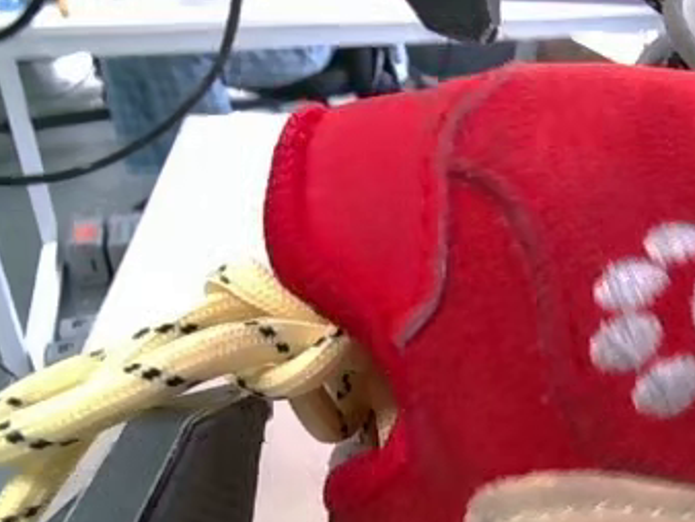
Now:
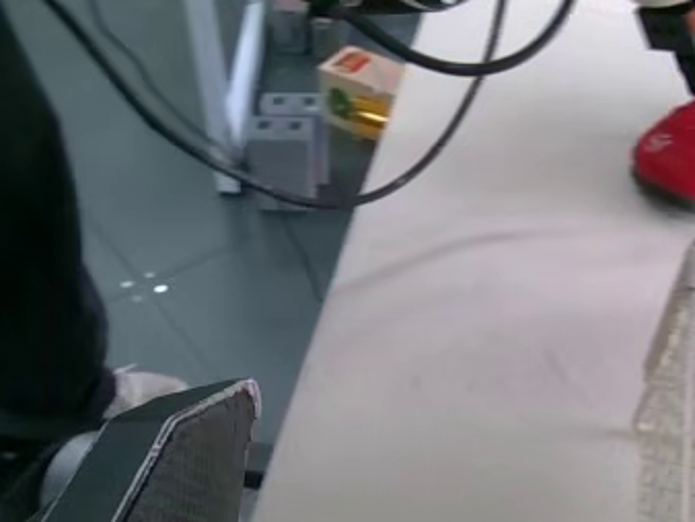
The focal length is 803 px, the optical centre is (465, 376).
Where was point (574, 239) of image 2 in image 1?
hidden
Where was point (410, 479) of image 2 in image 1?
out of view
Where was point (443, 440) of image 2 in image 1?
hidden
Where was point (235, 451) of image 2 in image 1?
on the gripper
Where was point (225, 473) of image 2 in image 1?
on the gripper
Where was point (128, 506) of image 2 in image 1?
on the gripper
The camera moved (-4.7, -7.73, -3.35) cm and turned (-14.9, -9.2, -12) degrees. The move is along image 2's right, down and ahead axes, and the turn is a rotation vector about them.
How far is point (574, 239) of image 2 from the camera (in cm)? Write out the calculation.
Same point in image 1: hidden, so can't triangulate
Depth by eye ≈ 43.9 cm
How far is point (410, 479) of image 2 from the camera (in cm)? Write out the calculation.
Same point in image 1: out of view, so can't triangulate
Depth by eye ≈ 33.9 cm
